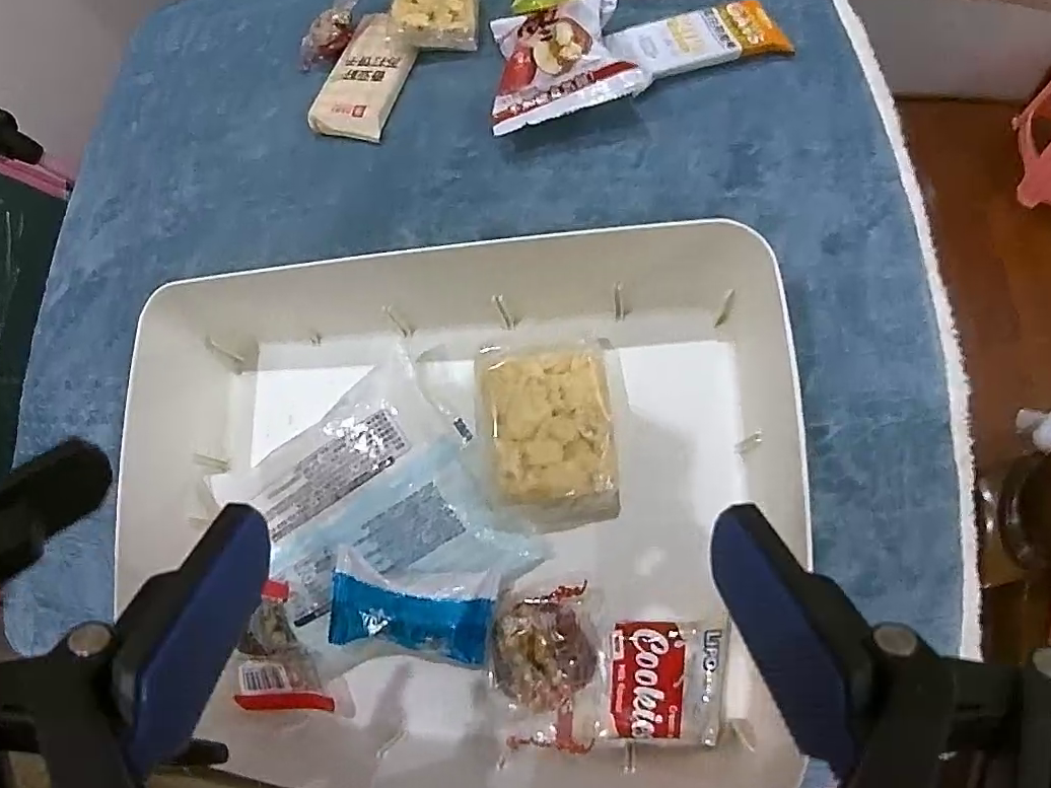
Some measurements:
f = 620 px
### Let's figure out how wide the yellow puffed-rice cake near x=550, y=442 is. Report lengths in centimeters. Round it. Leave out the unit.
6

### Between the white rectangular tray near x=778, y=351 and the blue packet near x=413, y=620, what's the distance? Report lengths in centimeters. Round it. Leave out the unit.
20

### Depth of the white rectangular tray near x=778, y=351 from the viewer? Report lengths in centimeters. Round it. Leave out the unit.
23

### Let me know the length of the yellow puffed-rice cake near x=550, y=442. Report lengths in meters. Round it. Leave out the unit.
0.09

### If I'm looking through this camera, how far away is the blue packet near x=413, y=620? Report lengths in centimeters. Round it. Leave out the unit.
27

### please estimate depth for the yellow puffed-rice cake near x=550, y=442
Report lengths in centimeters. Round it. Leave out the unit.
28

